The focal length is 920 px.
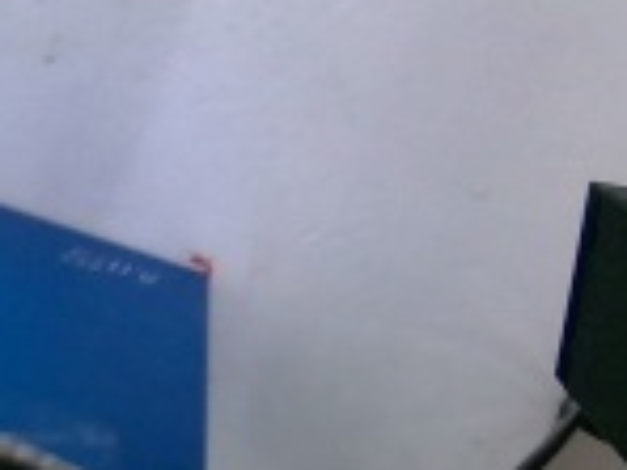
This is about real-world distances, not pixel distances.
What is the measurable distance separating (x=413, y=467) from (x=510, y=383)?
4.8cm

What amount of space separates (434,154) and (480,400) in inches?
3.75

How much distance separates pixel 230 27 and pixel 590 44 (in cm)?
12.2

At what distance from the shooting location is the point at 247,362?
34.5cm

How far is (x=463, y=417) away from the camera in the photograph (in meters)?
0.36

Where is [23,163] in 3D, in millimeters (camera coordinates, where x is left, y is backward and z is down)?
(104, -317, -26)

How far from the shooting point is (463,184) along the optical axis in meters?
0.34

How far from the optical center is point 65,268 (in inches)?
11.13

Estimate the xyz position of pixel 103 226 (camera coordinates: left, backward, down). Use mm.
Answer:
(76, -326, -3)

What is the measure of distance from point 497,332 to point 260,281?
0.09m

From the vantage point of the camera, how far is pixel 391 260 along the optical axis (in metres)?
0.34

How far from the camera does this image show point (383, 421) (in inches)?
14.08

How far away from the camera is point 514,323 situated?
35.4 cm

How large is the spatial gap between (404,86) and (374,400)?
0.382 ft

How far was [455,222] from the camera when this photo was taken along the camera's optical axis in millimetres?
342

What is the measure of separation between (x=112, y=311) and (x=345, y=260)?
0.10 m

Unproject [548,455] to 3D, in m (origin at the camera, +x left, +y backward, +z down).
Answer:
(-0.085, -0.368, 0.082)

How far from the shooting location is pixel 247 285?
338 millimetres
